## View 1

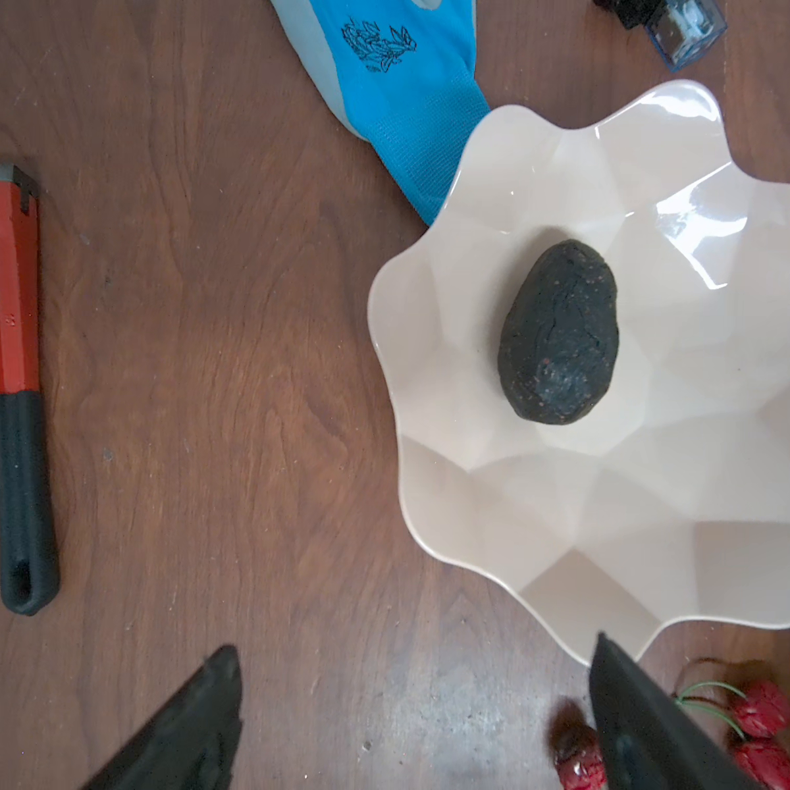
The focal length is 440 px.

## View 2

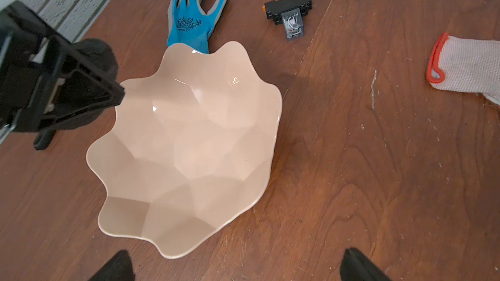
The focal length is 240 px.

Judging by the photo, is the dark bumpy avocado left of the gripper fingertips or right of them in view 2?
left
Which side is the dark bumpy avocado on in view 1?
right
